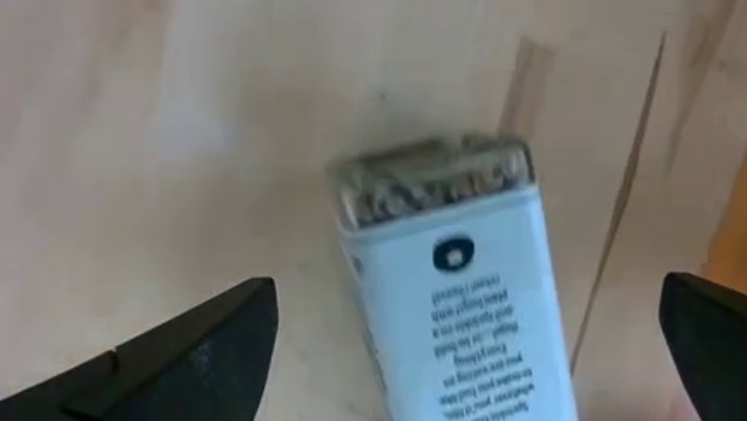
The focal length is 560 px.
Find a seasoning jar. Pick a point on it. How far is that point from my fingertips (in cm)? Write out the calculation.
Where the fingertips would meet: at (485, 306), depth: about 10.9 cm
Seasoning jar: at (438, 196), depth: about 11.5 cm
Ahead = object depth - fingertip depth = 11.5 - 10.9 = 0.6 cm
Right of the fingertips: about -0.9 cm
Down from the fingertips: about -2.1 cm
Total distance = sqrt(ahead^2 + right^2 + down^2) = sqrt(0.6^2 + (-0.9)^2 + (-2.1)^2) = 2.4 cm
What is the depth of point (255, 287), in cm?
10.0
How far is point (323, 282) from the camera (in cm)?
15.4
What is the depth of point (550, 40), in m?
0.16
